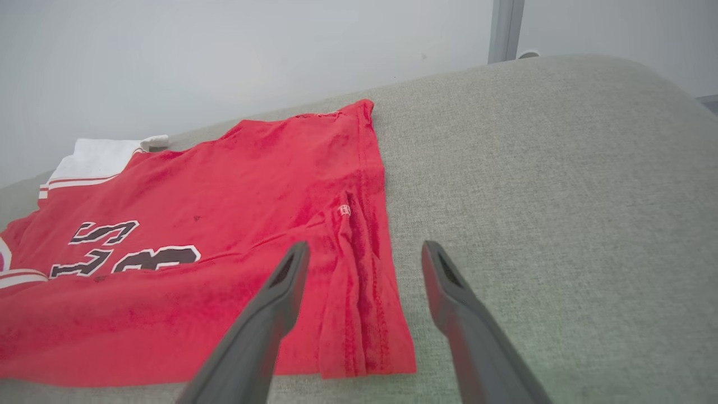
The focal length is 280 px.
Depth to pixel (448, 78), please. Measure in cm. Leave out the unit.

30.6

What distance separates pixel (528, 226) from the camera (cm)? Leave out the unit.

17.2

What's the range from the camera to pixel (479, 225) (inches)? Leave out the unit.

7.1

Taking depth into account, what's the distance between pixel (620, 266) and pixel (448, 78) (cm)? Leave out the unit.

23.8

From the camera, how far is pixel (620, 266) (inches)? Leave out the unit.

5.8

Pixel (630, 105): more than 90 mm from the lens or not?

Yes.

